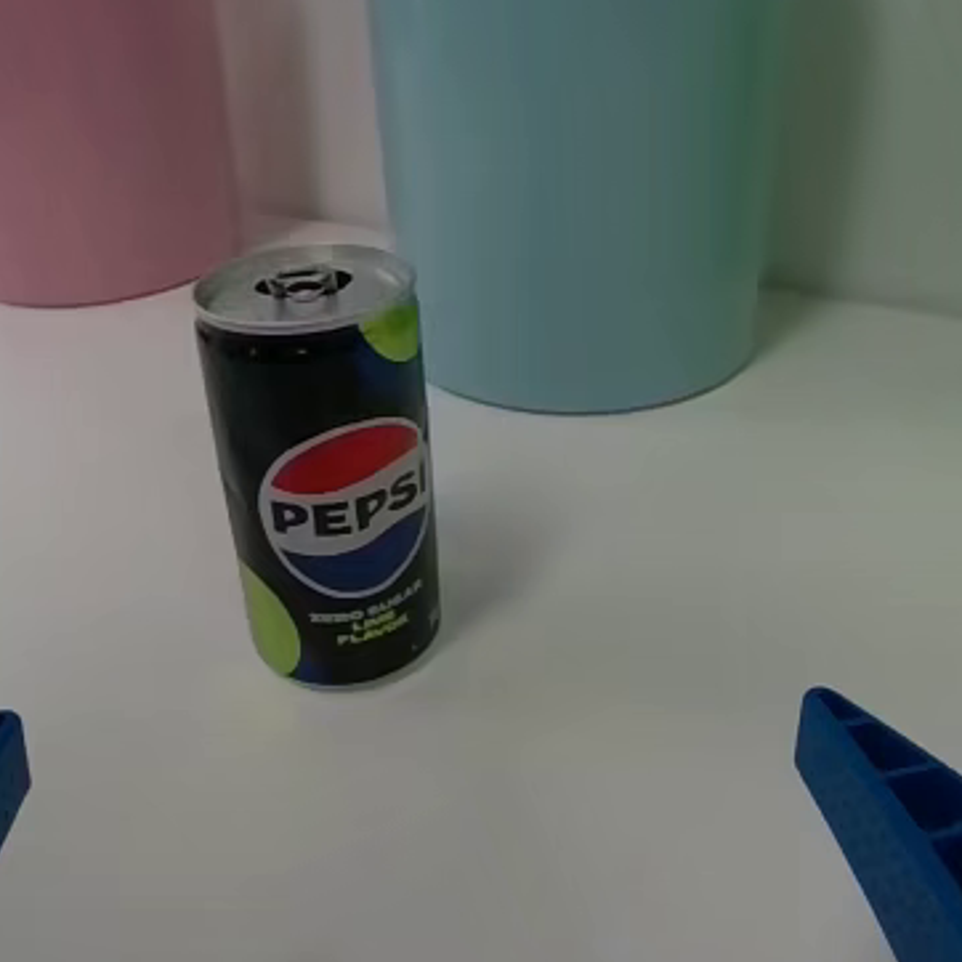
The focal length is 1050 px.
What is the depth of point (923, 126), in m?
0.420
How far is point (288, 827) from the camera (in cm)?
23.3
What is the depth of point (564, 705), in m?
0.260
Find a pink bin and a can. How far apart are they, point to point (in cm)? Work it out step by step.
Pink bin: pixel (51, 11), depth: about 45.7 cm
Can: pixel (317, 389), depth: about 22.8 cm
Difference in the image plane: about 22.3 cm
Depth difference = 45.7 - 22.8 = 22.9 cm
Total distance = sqrt(difference in the image plane^2 + depth difference^2) = sqrt(22.3^2 + 22.9^2) = 32.0 cm
